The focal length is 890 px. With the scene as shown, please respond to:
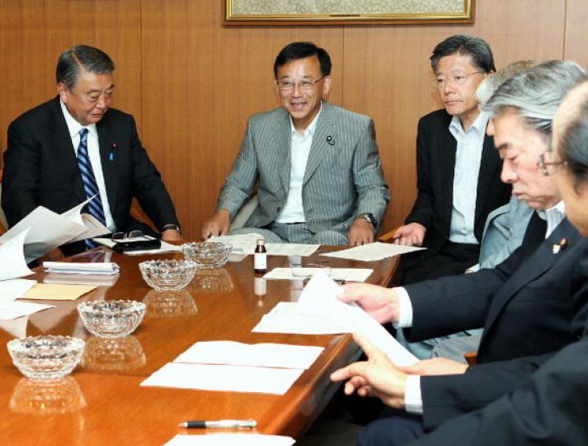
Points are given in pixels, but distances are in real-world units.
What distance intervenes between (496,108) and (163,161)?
4.32 m

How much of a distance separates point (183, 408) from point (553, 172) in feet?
2.96

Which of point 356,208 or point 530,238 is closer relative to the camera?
point 530,238

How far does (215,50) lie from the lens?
6336 mm

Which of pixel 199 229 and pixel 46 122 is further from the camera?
pixel 199 229

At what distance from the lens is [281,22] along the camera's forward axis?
20.2 feet

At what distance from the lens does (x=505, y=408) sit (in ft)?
5.51

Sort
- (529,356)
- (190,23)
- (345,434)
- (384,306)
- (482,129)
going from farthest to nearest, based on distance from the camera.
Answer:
(190,23), (482,129), (345,434), (384,306), (529,356)

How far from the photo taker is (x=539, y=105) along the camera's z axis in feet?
8.01

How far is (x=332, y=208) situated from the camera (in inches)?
210

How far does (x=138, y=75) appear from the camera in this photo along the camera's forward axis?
21.3ft

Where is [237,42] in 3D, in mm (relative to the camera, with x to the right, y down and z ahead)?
(-401, -1277, 6293)

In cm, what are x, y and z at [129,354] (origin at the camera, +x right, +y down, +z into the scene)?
(-42, 34, 228)

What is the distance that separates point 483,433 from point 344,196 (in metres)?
3.70

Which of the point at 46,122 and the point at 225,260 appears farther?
the point at 46,122

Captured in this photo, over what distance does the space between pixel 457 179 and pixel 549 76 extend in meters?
2.59

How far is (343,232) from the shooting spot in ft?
17.2

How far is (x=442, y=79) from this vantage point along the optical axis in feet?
16.2

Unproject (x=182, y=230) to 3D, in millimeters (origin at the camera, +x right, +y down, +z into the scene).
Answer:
(-841, 57, 6670)

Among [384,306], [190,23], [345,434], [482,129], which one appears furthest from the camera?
[190,23]

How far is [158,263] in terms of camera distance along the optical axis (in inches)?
128

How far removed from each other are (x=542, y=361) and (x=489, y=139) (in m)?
2.81

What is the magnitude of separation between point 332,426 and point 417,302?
88cm
